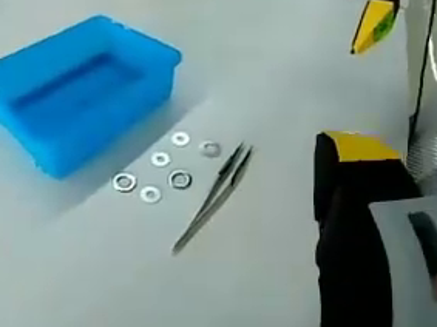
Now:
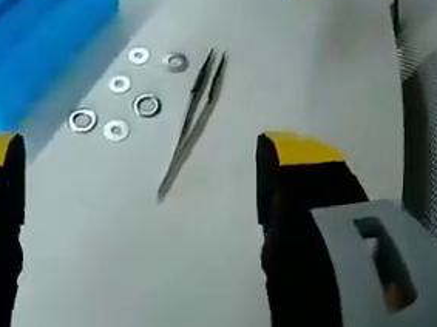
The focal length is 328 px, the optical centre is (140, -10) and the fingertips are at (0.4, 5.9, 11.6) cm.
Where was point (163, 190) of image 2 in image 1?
[178, 246]
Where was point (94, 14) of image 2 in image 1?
[150, 99]
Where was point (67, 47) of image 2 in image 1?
[122, 121]
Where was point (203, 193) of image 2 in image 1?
[214, 253]
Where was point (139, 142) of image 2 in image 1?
[168, 207]
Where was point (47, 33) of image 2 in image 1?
[108, 107]
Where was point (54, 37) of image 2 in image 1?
[113, 112]
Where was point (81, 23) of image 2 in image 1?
[137, 104]
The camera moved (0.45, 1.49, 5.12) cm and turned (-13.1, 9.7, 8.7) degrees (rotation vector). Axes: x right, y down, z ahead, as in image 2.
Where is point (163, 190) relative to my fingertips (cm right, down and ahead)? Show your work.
Match in image 1: (178, 246)
Lens distortion: too large to triangulate
Estimated depth ≈ 16.2 cm
Right of the camera ≈ 1.3 cm
Down from the camera ≈ 11.4 cm
Offset = (right, down, depth) − fingertips = (1.3, 11.4, 16.2) − (0.4, 5.9, 11.6) = (0.9, 5.5, 4.6) cm
Between the fingers? no
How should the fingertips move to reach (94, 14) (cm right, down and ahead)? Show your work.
Match in image 1: (150, 99)
Lens distortion: too large to triangulate
Estimated depth ≈ 25.5 cm
Right of the camera = (x − centre x) × depth ÷ focal length = (94 − 140) × 25.5 ÷ 328 = -3.6 cm
Down from the camera = (y − centre y) × depth ÷ focal length = (14 − (-10)) × 25.5 ÷ 328 = 1.9 cm
Offset = (right, down, depth) − fingertips = (-3.6, 1.9, 25.5) − (0.4, 5.9, 11.6) = (-4.0, -4.0, 13.9) cm
Between the fingers? no
